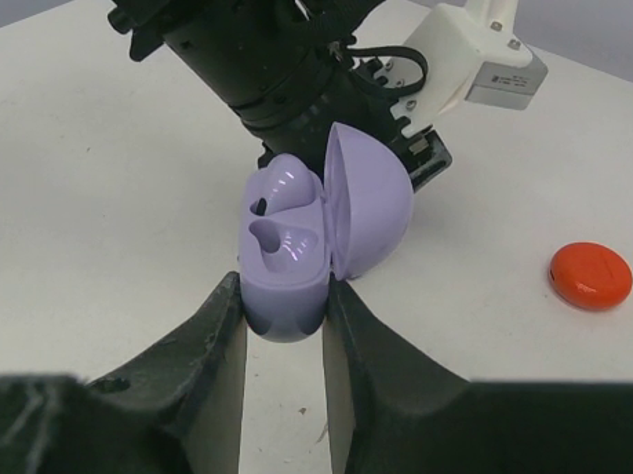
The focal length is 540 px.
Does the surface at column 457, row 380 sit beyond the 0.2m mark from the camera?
No
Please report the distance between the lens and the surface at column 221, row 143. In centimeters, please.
46.8cm
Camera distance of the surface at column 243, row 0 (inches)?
8.4in
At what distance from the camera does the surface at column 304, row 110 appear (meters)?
0.252m
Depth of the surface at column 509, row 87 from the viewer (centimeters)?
26.2cm
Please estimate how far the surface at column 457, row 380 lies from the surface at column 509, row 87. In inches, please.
8.5in
